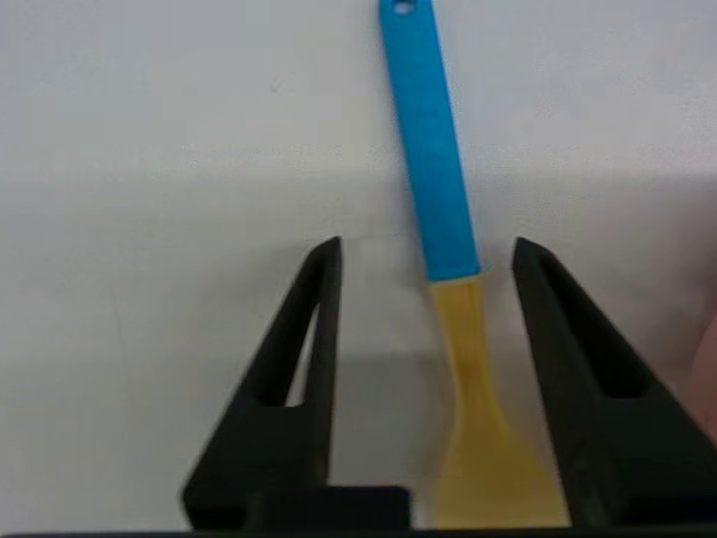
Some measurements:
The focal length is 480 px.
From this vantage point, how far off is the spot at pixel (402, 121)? 126 millimeters
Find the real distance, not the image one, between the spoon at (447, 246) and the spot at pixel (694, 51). 92 millimeters
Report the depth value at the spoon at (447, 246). 130 millimeters
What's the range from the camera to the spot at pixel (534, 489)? 146 millimeters
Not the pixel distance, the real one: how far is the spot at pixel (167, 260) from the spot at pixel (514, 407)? 112 millimeters
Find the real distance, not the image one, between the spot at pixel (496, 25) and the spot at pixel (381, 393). 110 millimeters
